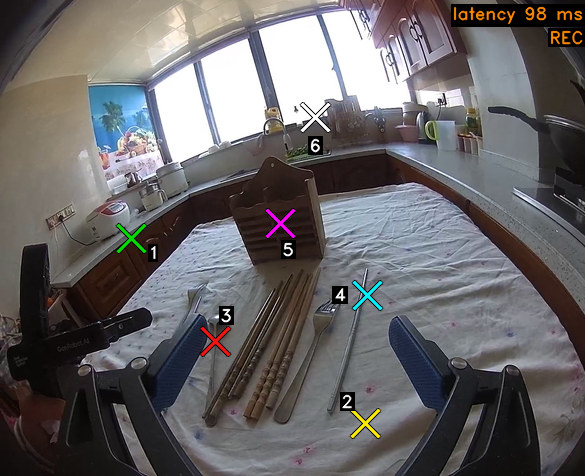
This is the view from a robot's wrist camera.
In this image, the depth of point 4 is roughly 28.5 cm.
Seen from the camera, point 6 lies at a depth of 175.9 cm.
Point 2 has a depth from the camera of 14.2 cm.
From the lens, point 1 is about 100.8 cm away.
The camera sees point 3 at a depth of 27.3 cm.
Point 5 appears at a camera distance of 38.0 cm.
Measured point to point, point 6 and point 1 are 173.7 cm apart.
